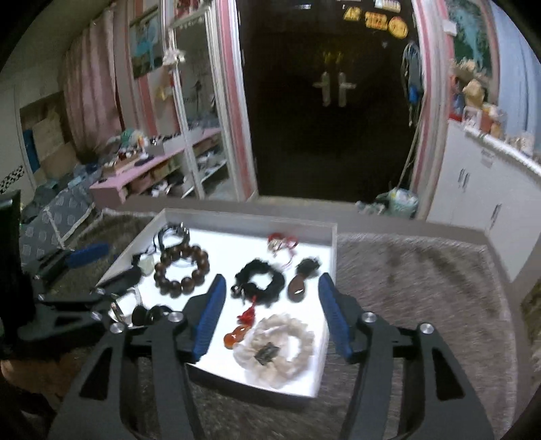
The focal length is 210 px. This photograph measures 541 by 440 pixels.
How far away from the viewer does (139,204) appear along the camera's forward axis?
514 millimetres

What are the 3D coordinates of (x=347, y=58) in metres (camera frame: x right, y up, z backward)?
(0.571, 1.223, -1.120)

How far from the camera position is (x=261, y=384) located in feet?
0.522

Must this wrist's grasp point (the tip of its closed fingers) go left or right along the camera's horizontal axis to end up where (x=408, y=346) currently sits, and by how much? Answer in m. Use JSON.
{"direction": "right", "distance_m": 0.053}

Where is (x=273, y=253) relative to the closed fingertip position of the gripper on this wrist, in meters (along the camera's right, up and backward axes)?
(0.003, -0.010, -0.191)

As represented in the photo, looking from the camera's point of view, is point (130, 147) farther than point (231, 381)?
Yes

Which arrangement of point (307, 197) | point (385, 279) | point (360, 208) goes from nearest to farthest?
point (385, 279) → point (360, 208) → point (307, 197)

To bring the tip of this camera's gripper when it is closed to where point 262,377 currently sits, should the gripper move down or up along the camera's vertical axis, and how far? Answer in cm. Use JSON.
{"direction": "down", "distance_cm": 11.6}

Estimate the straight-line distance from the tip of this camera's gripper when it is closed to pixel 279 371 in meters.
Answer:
0.117

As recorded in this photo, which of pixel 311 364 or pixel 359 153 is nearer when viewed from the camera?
pixel 311 364

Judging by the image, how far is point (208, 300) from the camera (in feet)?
0.296

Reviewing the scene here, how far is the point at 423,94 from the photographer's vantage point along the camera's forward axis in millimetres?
1035

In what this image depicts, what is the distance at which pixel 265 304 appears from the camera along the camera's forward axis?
24.7 cm

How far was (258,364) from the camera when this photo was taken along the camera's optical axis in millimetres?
172

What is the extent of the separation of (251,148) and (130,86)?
55.71 inches

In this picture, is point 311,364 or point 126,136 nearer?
point 311,364

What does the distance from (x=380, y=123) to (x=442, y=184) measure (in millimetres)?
676

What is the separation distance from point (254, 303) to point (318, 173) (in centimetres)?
168.3

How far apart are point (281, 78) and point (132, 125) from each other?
1.521 m

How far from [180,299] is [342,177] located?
1.721 m

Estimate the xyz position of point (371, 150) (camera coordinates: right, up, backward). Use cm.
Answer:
(82.4, 58.8, -149.7)

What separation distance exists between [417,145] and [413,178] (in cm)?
29.4

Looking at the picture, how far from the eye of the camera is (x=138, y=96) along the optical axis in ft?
4.583

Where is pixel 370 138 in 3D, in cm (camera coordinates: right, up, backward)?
(80.2, 67.5, -144.3)

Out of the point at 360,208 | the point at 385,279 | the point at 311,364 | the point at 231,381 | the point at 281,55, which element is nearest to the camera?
the point at 231,381

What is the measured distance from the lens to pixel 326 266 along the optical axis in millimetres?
288

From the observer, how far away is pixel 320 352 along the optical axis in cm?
17.0
